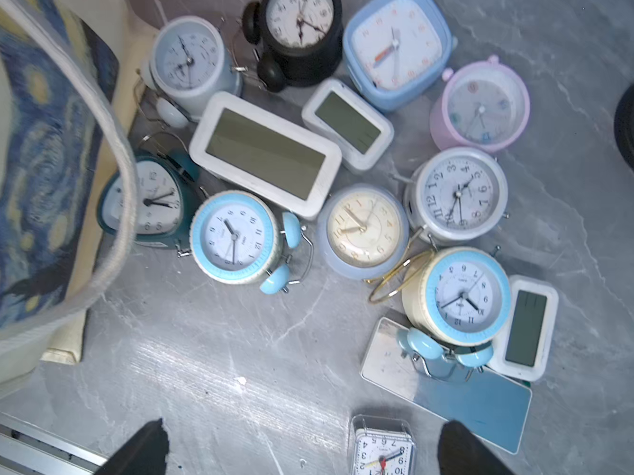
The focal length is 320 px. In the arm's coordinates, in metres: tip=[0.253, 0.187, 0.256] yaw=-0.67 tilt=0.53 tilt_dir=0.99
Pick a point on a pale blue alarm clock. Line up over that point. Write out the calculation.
Pale blue alarm clock: at (234, 235)
Spot straight below the gripper: (316, 326)
Error right in the picture ≈ -0.076 m
Error up in the picture ≈ 0.084 m
Picture right, in the arm's axes = (cos(yaw), sin(yaw)) = (cos(-0.67), sin(-0.67)) = (0.784, -0.621)
Picture up, in the arm's axes = (-sin(yaw), cos(yaw)) = (0.621, 0.784)
Move = error right × picture right + error up × picture up = -0.076 × (0.784, -0.621) + 0.084 × (0.621, 0.784) = (-0.007, 0.113) m
Goal = tip + move = (0.253, 0.187) + (-0.007, 0.113) = (0.246, 0.300) m
Length of the move = √((-0.007)² + 0.113²) = 0.113 m
Already lined up (within 0.02 m)? 0.113 ≥ 0.02, so no
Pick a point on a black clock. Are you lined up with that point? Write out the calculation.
Black clock: at (294, 22)
Spot straight below the gripper: (316, 326)
Error right in the picture ≈ -0.022 m
Error up in the picture ≈ 0.284 m
Picture right, in the arm's axes = (cos(yaw), sin(yaw)) = (cos(-0.67), sin(-0.67)) = (0.784, -0.621)
Picture up, in the arm's axes = (-sin(yaw), cos(yaw)) = (0.621, 0.784)
Move = error right × picture right + error up × picture up = -0.022 × (0.784, -0.621) + 0.284 × (0.621, 0.784) = (0.159, 0.236) m
Goal = tip + move = (0.253, 0.187) + (0.159, 0.236) = (0.412, 0.423) m
Length of the move = √(0.159² + 0.236²) = 0.285 m
Lined up (within 0.02 m)? 0.285 ≥ 0.02, so no
